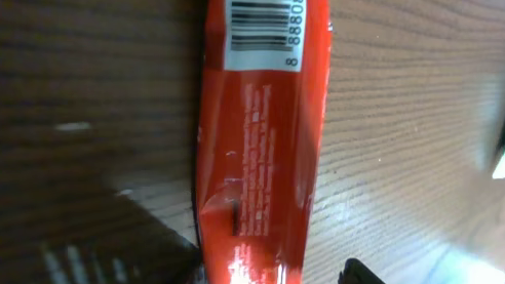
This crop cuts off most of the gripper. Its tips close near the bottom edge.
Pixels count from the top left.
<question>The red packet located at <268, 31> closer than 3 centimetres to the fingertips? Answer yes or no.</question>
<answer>no</answer>
